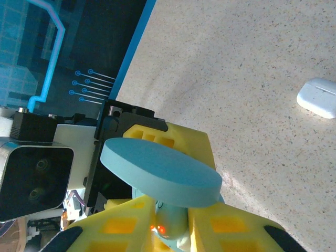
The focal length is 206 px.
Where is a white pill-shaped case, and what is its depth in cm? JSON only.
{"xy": [317, 96], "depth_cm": 27.7}
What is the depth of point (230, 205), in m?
0.373
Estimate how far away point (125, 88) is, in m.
0.695
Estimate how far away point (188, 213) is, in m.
0.086
